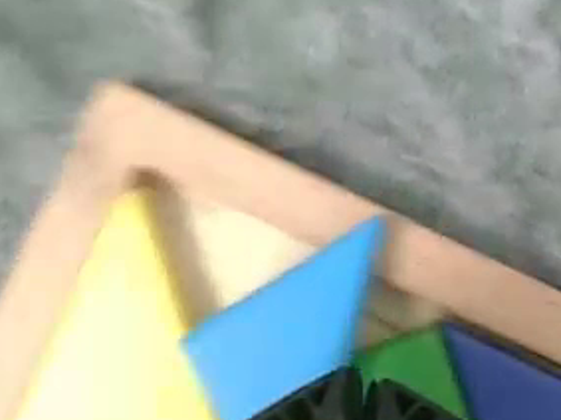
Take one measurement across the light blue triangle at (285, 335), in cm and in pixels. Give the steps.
Actual span: about 3.1 cm
Opposite edges: (202, 388), (373, 280)
Span in pixels = sqrt((373 - 202)^2 + (388 - 280)^2) = 202 px
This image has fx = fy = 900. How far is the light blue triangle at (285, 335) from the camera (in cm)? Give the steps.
Depth = focal length * actual span / span in pixels = 900 * 3.1 / 202 = 13.8 cm
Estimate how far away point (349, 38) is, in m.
0.146
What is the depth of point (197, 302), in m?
0.148
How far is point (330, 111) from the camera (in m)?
0.147
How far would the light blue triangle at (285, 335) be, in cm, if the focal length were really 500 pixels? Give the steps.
Depth = focal length * actual span / span in pixels = 500 * 3.1 / 202 = 7.7 cm
